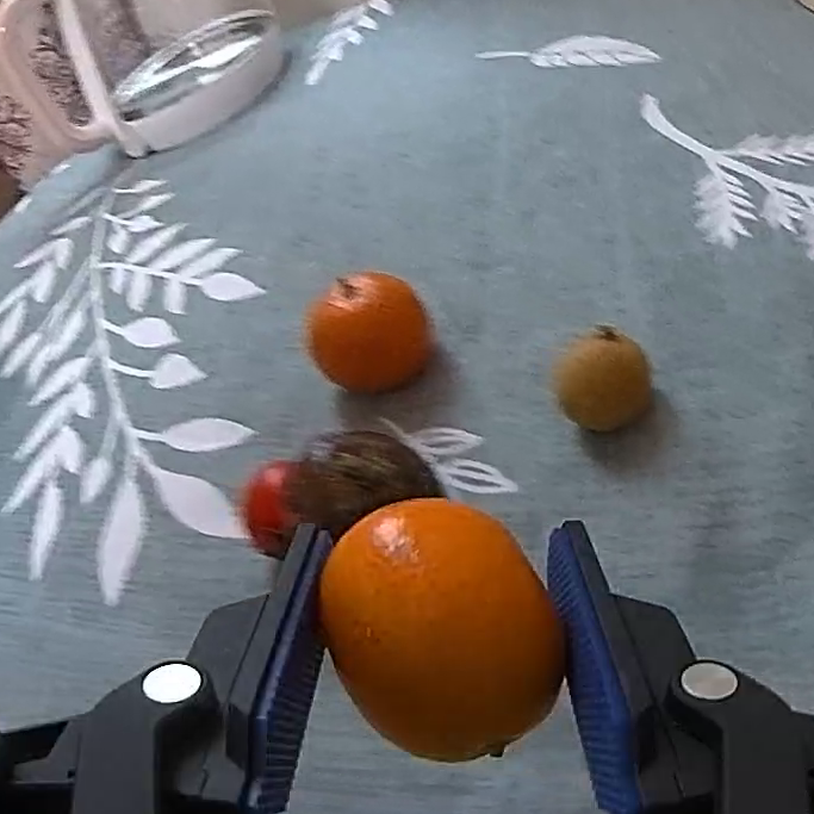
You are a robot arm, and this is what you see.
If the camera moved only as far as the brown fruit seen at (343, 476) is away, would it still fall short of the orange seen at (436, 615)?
no
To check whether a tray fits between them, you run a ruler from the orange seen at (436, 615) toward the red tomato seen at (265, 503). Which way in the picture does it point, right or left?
left
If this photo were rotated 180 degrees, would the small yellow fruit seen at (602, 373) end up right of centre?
no
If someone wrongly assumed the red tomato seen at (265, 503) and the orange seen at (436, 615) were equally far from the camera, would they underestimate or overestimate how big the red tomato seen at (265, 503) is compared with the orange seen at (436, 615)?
underestimate
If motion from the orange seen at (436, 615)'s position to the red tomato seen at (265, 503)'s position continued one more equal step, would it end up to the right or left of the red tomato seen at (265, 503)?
left
